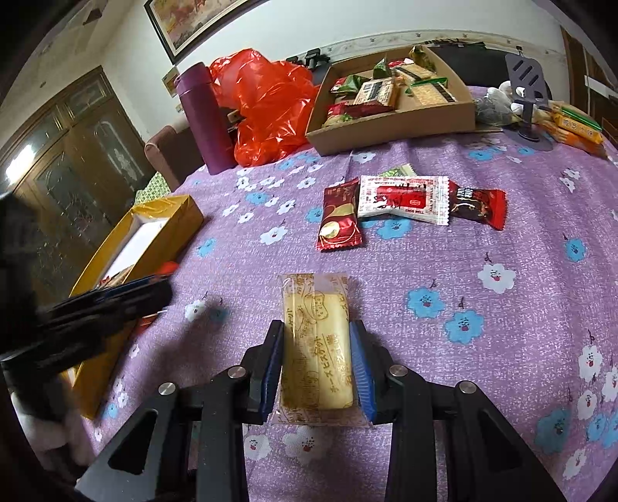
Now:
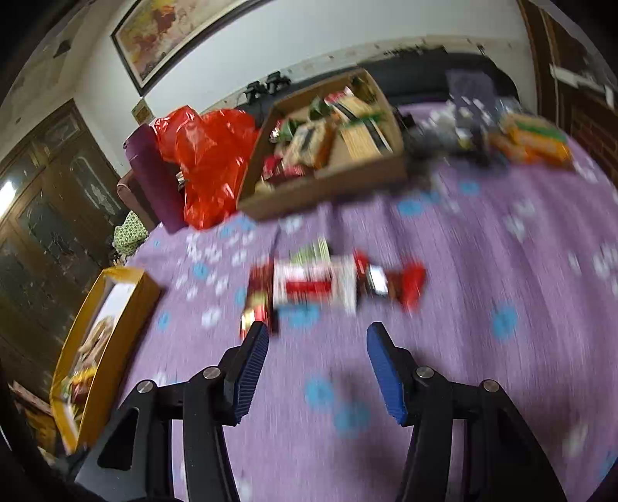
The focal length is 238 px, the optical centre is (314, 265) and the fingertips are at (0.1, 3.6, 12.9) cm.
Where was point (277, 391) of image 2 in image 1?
[371, 300]
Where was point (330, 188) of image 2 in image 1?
[406, 126]
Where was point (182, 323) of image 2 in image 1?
[232, 245]
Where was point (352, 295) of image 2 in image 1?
[445, 210]
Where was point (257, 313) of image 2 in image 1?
[342, 222]
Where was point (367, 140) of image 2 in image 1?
[437, 94]
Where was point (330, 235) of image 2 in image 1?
[410, 163]
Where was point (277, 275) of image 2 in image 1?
[365, 188]
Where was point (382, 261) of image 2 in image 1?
[465, 187]
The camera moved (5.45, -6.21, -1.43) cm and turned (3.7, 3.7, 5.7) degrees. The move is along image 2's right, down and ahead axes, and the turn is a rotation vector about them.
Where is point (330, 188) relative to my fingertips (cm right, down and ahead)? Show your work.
In image 1: (406, 126)
Lens distortion: too large to triangulate
Depth ~ 24.1 cm
Right of the camera ~ 1.7 cm
Down from the camera ~ -8.1 cm
From the fingertips = (right, down, depth) - fingertips = (1.7, -8.1, 24.1) - (0.1, 3.6, 12.9) = (1.6, -11.7, 11.2) cm
Would closing now pinch that exact spot? no
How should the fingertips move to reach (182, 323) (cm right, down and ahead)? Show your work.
In image 1: (232, 245)
Lens distortion: too large to triangulate
Depth ~ 23.8 cm
Right of the camera ~ -15.3 cm
Down from the camera ~ 6.7 cm
From the fingertips = (right, down, depth) - fingertips = (-15.3, 6.7, 23.8) - (0.1, 3.6, 12.9) = (-15.4, 3.1, 10.9) cm
Would closing now pinch that exact spot? no
